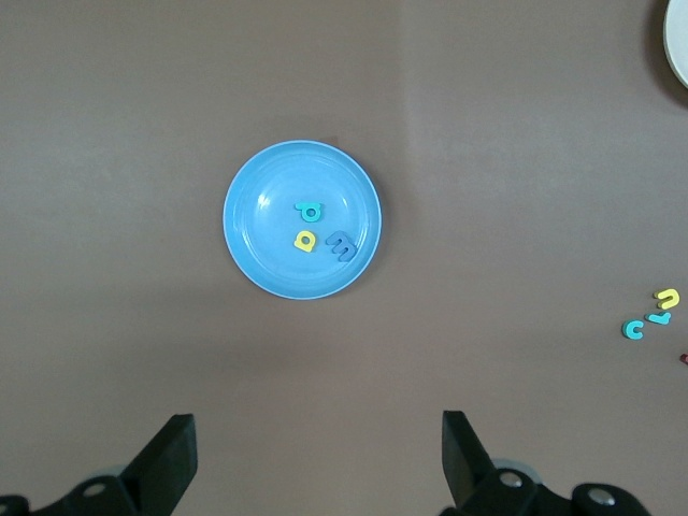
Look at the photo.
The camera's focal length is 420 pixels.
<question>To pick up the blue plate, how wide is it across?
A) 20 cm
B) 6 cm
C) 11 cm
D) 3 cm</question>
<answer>A)</answer>
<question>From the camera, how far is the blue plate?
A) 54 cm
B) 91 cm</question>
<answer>A)</answer>
